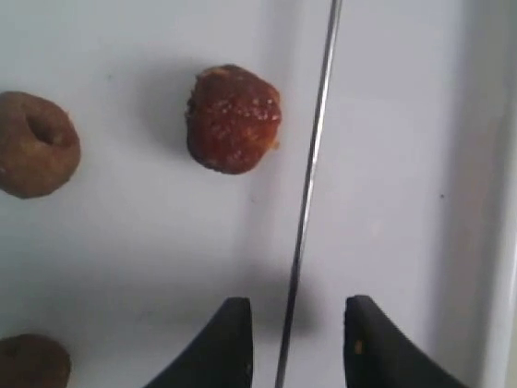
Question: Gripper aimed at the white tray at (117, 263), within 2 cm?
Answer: no

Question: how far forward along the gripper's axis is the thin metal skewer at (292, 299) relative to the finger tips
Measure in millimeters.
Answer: about 14 mm

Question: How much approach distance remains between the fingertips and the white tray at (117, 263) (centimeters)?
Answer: about 2 cm

